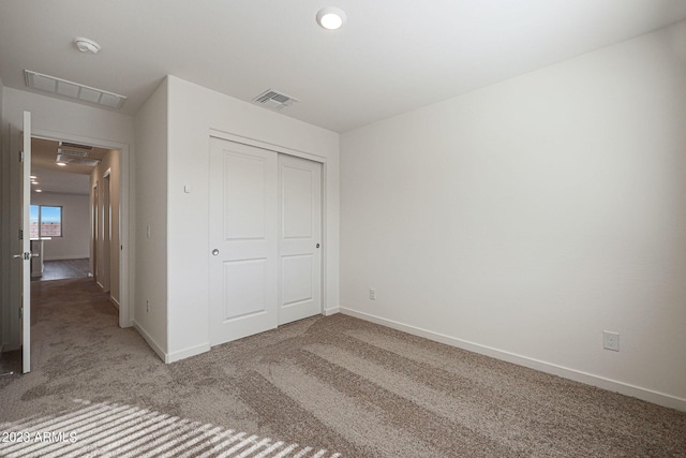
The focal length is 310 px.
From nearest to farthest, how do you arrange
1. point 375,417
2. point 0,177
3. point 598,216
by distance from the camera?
point 375,417, point 598,216, point 0,177

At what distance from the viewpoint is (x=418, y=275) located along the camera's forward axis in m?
3.39

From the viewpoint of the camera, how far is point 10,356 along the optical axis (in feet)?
9.16

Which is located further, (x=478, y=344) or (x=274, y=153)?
(x=274, y=153)

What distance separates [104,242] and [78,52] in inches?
169

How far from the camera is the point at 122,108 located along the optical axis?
3.37 m

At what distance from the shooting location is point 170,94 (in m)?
2.68

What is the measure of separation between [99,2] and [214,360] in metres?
2.67

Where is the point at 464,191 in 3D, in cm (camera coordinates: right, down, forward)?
(120, -37, 301)

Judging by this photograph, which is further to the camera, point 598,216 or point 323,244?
point 323,244

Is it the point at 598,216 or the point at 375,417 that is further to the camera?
the point at 598,216

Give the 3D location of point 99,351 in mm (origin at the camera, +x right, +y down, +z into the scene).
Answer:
(-2300, 1153, 2889)

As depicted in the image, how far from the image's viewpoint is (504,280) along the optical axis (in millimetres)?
2752

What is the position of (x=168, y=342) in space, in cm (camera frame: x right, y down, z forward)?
(-151, 98, 265)

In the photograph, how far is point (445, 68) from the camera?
2564 millimetres

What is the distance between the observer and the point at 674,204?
202cm

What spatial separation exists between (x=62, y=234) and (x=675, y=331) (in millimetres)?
15309

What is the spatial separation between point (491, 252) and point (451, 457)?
1772 mm

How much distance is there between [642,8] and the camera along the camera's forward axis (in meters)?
1.87

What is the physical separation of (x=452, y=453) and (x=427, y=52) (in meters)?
2.64

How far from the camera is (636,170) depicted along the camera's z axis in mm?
2146

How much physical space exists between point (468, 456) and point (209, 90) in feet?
11.3

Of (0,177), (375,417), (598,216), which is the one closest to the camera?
(375,417)
